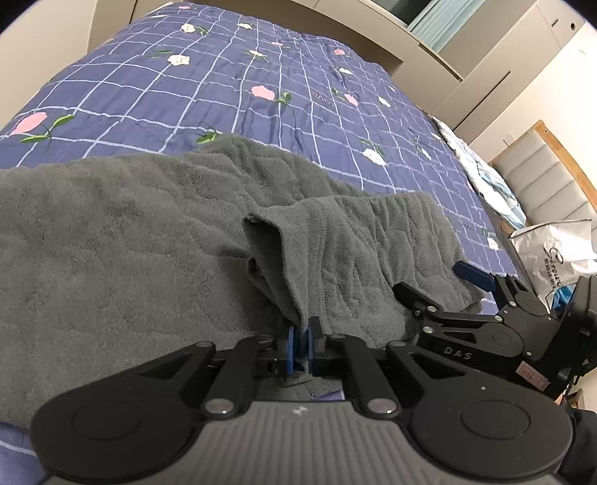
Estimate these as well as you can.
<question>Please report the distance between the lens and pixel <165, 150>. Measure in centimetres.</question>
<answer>23</answer>
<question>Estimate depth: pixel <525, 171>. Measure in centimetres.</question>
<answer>125</answer>
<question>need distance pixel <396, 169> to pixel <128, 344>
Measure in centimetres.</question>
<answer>47</answer>
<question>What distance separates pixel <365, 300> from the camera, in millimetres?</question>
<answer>210</answer>
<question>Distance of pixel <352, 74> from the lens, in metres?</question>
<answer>0.72</answer>
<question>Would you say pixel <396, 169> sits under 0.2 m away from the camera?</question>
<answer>no</answer>
